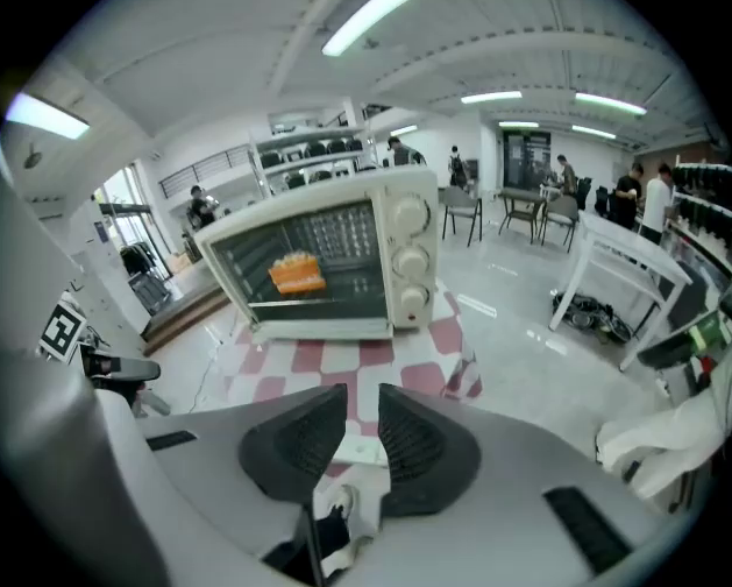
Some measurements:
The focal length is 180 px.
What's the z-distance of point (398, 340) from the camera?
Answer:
326 millimetres
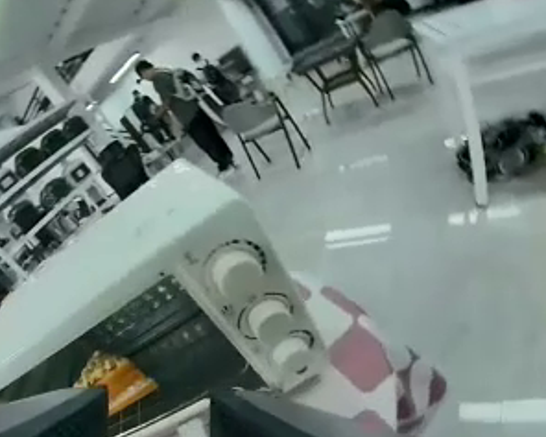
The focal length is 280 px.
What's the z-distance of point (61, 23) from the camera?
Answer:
2546 millimetres
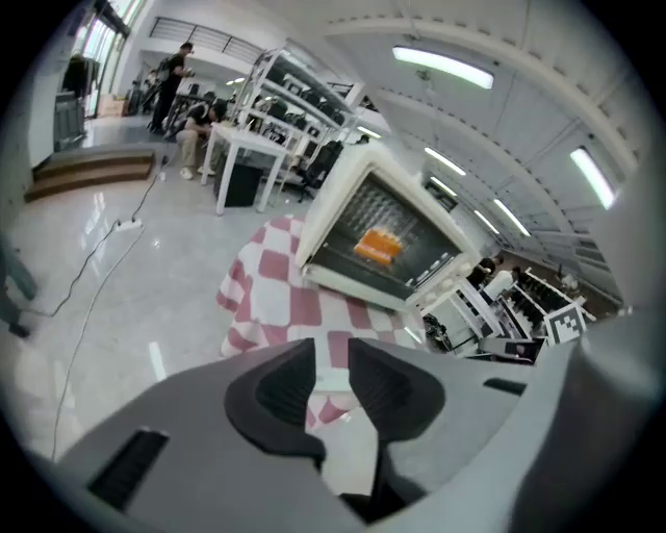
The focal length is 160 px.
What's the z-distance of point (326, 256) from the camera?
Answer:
323 millimetres
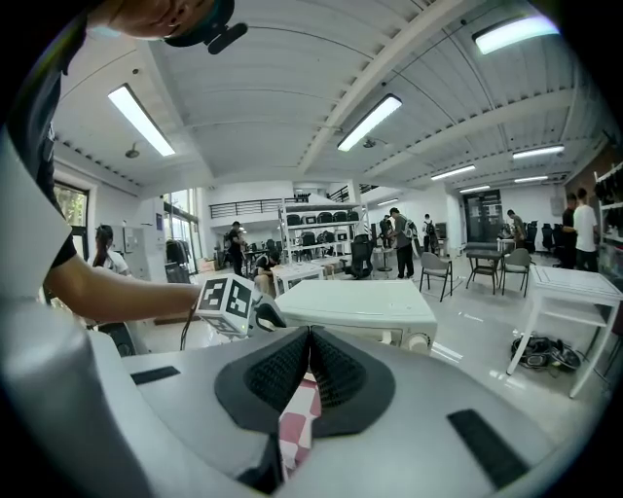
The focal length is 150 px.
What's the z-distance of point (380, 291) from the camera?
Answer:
403 millimetres
